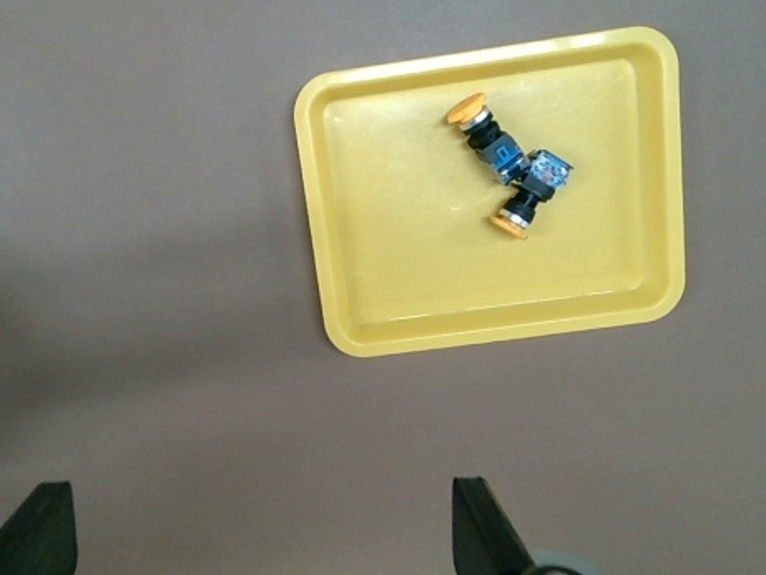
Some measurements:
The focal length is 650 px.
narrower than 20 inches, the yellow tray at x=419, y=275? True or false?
true
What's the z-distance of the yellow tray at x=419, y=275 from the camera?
62.0 centimeters
